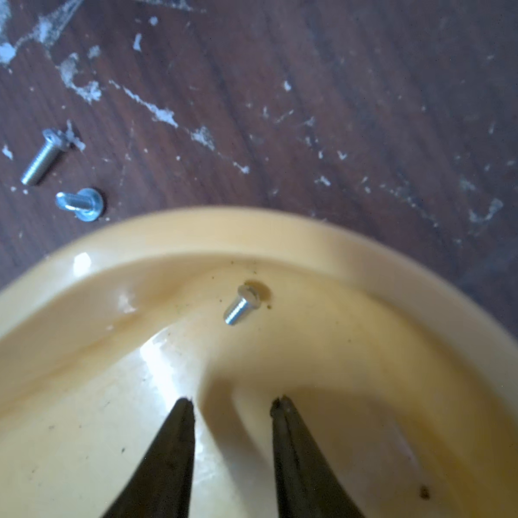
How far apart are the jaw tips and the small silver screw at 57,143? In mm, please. about 108 millimetres
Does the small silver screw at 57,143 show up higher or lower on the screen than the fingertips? higher
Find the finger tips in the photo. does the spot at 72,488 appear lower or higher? lower
